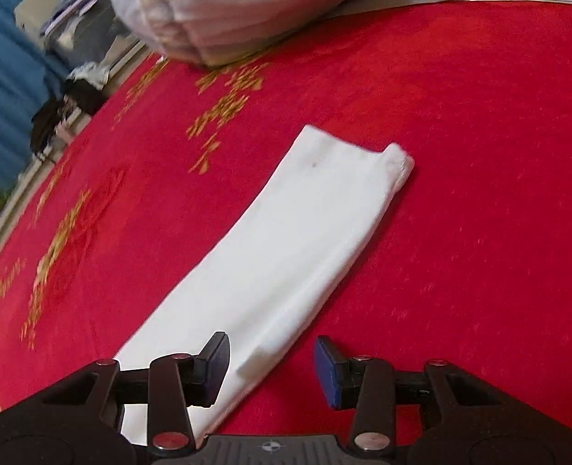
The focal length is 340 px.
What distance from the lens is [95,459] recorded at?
1.70 inches

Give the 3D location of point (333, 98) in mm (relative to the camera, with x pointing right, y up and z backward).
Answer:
(41, 116, -278)

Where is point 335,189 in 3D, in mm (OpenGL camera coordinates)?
(30, 27, -210)

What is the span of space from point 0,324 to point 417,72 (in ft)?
2.859

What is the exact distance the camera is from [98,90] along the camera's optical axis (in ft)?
4.788

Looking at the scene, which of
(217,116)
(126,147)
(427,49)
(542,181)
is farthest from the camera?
(126,147)

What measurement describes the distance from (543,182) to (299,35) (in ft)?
1.270

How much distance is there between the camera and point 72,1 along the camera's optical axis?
1246mm

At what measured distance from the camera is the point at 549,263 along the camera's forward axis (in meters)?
0.117

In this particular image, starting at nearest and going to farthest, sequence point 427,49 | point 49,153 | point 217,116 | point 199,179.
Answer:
point 427,49 < point 199,179 < point 217,116 < point 49,153

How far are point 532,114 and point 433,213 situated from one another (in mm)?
98

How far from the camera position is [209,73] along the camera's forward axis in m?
0.531

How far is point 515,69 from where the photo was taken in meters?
0.186

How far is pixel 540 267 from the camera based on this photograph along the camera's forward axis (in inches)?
4.68

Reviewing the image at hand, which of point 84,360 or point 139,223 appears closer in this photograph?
point 84,360

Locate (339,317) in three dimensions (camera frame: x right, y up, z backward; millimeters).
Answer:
(26, -40, -161)

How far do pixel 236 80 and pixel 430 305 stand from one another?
405 mm

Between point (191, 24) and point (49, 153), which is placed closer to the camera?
point (191, 24)

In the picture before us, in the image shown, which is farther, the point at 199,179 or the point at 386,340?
the point at 199,179

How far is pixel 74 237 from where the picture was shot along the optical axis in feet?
1.567

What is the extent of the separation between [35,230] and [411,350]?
94.8 centimetres

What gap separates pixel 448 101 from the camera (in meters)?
0.202

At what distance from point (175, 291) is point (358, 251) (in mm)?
139
